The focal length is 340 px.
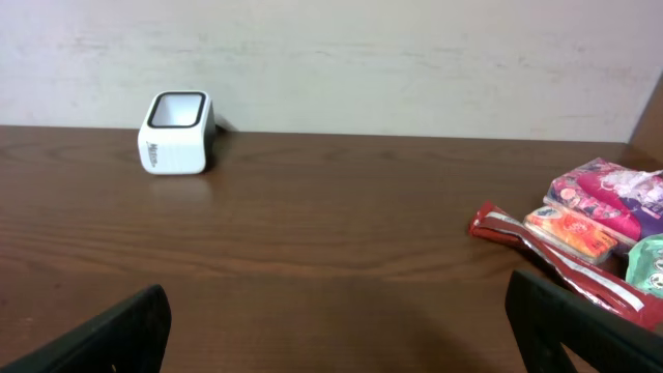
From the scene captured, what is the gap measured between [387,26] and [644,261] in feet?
1.404

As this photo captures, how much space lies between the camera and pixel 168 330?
0.317 ft

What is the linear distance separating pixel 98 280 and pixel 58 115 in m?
0.452

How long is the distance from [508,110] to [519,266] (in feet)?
1.128

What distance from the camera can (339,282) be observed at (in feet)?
1.041

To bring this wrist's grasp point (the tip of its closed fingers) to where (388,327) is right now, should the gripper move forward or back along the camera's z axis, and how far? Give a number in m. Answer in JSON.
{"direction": "forward", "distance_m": 0.181}

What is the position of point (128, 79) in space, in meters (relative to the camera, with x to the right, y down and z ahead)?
(-0.338, -0.179, 0.565)

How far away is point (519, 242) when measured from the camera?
0.348 metres

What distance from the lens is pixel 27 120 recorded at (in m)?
0.606

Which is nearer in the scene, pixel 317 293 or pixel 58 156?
pixel 317 293

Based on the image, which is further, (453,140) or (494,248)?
(453,140)

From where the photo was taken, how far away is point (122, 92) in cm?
57.7

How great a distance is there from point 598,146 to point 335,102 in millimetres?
478

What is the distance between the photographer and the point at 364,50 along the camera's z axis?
1.757ft

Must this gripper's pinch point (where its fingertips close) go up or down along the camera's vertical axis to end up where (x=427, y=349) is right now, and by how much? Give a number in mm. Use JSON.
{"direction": "down", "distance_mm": 94}

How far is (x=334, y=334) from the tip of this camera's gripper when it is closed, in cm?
19.5

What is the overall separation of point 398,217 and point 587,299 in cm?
19.3

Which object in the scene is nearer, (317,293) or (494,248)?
(317,293)

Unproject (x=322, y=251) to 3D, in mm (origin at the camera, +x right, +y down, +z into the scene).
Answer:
(-6, 69, 353)

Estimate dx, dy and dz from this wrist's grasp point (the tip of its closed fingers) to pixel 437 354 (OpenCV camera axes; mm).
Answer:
(84, 96, 162)

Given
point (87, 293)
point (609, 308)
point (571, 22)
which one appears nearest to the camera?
point (609, 308)

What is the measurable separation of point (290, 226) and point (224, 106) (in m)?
0.307

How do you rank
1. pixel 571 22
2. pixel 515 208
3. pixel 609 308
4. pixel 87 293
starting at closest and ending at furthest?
pixel 609 308
pixel 87 293
pixel 515 208
pixel 571 22

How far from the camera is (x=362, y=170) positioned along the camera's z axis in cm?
50.2

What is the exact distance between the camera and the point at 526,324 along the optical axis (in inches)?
3.40

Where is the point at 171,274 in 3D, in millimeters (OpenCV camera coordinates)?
(-150, 85, 320)

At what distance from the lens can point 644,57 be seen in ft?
1.756
